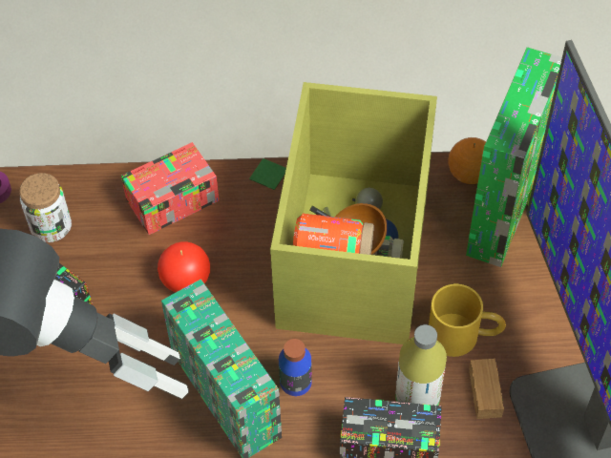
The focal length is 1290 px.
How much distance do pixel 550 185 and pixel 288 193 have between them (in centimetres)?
36.1

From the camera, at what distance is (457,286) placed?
1887mm

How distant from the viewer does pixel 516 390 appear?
1.873 m

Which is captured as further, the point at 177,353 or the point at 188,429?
the point at 188,429

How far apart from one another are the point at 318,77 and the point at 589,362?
150.8 centimetres

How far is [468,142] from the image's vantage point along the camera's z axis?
205.2 centimetres

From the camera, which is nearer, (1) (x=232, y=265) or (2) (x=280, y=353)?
(2) (x=280, y=353)

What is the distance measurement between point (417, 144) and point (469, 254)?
188 millimetres

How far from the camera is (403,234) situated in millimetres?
2035

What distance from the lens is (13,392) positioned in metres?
1.893

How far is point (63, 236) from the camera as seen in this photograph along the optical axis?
2035 millimetres

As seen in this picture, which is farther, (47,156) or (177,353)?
(47,156)

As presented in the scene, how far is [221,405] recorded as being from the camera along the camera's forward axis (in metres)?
1.774

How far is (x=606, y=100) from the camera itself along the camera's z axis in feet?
10.019

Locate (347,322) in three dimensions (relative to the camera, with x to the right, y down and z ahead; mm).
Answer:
(62, 138, 1900)

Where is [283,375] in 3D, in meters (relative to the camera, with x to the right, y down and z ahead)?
(-0.032, 0.209, 1.845)

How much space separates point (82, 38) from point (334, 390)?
1.589 metres

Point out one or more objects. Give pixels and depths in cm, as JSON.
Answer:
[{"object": "block", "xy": [486, 388], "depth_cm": 185.4}]
